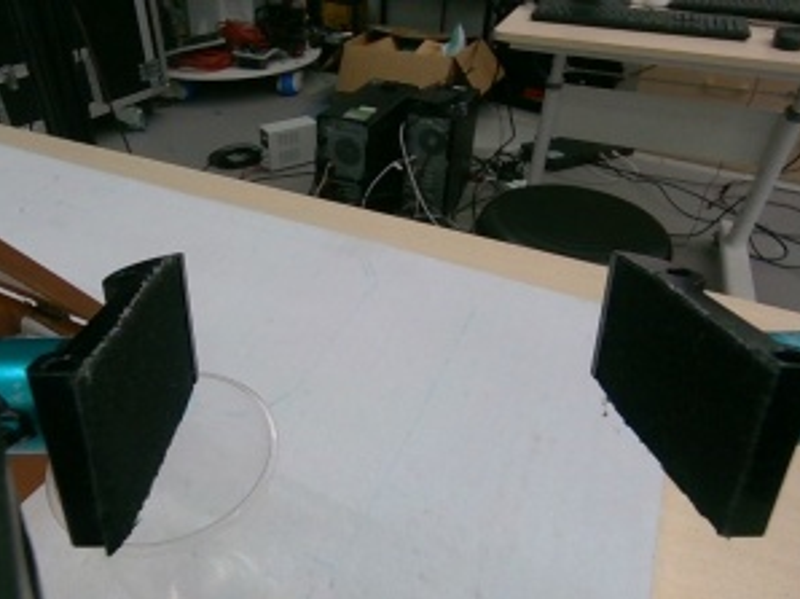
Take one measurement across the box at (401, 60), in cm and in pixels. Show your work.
Physical size ≈ 71.6 cm
Edges: (342, 60), (498, 62)
Apparent size = √((498 − 342)² + (62 − 60)²) = 156 px
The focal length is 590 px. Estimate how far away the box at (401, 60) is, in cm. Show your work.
Distance = focal length × physical size / apparent size = 590 × 71.6 / 156 = 270.8 cm
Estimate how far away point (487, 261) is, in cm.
45.7
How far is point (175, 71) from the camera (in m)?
2.697
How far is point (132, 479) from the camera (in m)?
0.084
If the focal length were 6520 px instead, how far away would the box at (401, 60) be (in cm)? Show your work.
Distance = focal length × physical size / apparent size = 6520 × 71.6 / 156 = 2992.5 cm
